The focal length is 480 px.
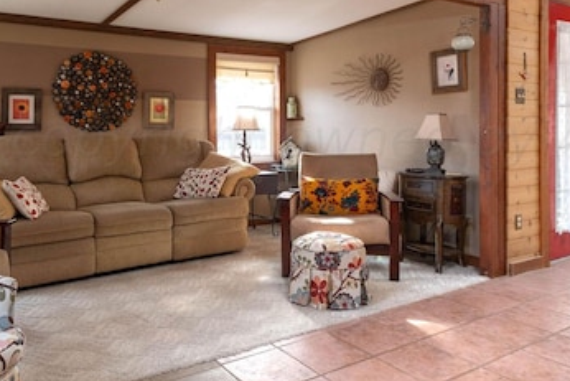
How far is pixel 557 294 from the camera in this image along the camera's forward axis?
11.6ft

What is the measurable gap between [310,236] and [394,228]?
75 cm

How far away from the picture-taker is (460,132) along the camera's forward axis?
13.7 ft

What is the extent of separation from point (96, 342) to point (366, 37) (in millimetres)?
3909

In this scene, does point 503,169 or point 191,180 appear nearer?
point 503,169

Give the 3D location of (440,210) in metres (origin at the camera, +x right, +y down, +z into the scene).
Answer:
(1.19, 0.13, 3.95)

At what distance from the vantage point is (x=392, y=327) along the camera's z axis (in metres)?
2.90

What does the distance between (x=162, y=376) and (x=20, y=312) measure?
1.27m

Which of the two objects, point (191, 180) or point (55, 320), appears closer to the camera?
point (55, 320)

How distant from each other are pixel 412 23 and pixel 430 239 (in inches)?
77.6

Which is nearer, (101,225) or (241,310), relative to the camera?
(241,310)

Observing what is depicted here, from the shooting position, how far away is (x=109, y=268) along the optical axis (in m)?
3.73

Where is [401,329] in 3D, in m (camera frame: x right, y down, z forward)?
(0.63, 0.76, 2.88)

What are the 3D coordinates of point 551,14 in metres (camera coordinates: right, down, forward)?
(2.11, -1.43, 3.98)

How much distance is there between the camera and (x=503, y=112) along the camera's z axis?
3722mm

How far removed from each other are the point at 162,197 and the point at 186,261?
76cm

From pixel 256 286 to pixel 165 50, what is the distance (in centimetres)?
298

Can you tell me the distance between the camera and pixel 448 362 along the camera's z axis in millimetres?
2507

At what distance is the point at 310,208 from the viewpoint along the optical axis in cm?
407

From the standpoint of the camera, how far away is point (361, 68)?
16.8 ft

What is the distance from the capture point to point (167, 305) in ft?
10.3

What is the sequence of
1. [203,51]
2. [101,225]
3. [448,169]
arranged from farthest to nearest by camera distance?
[203,51], [448,169], [101,225]

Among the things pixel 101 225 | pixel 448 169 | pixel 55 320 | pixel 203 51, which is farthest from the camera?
pixel 203 51
